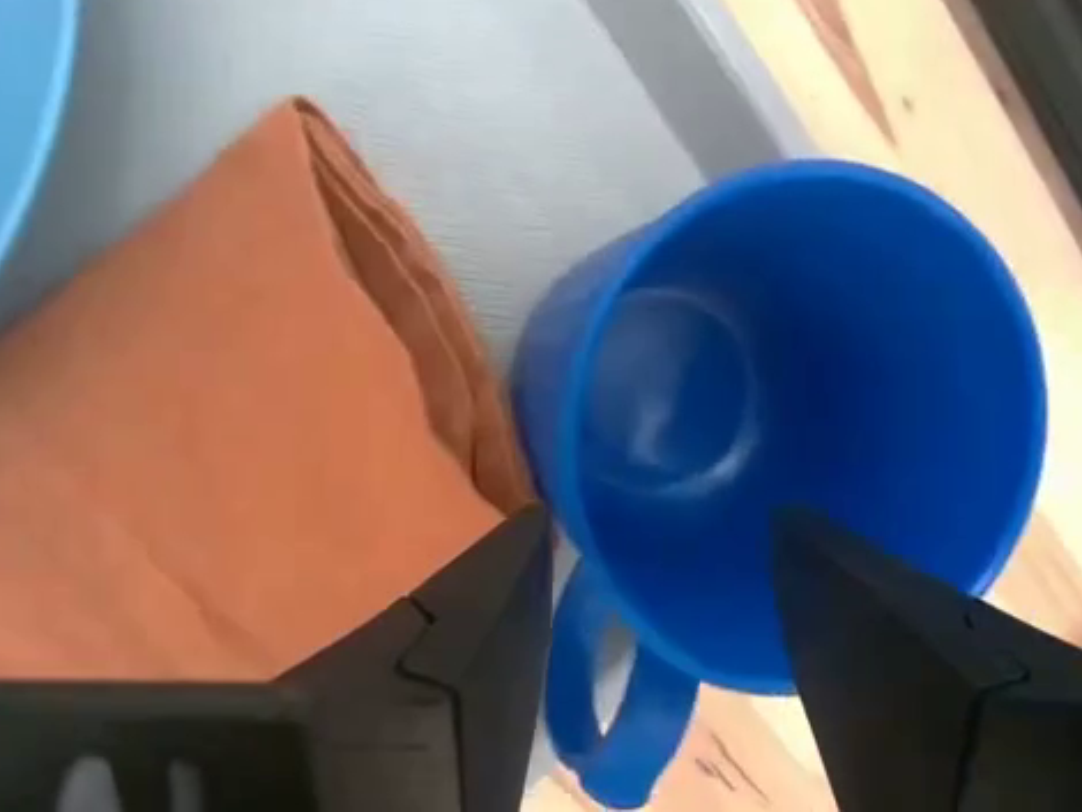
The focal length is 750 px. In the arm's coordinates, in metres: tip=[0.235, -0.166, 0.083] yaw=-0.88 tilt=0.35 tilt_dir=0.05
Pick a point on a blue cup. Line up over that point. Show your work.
Blue cup: pixel (820, 376)
Where the gripper would land: (568, 453)
Offset right in the image: about 0.056 m
Offset up in the image: about 0.020 m
Image right, in the arm's axes = (cos(yaw), sin(yaw)) = (cos(-0.88), sin(-0.88)) = (0.637, -0.771)
Image up, in the arm's axes = (-sin(yaw), cos(yaw)) = (0.771, 0.637)
Move = offset right * image right + offset up * image up = 0.056 * (0.637, -0.771) + 0.020 * (0.771, 0.637) = (0.051, -0.030) m
New position = tip + move = (0.235, -0.166) + (0.051, -0.030) = (0.286, -0.196) m
Length of the move = sqrt(0.051^2 + (-0.030)^2) = 0.059 m
Lined up to begin with (within 0.02 m)? 0.059 >= 0.02, so no
